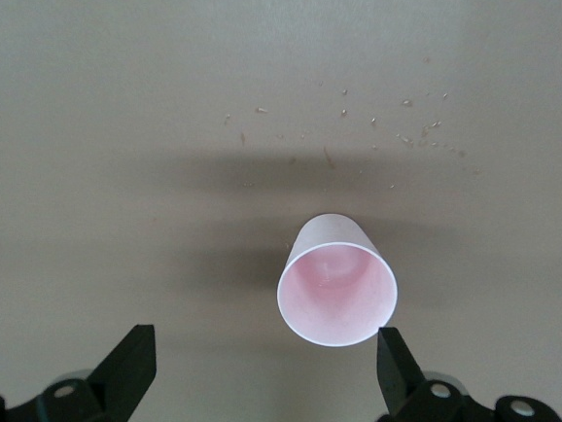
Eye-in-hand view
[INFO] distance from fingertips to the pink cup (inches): 4.7
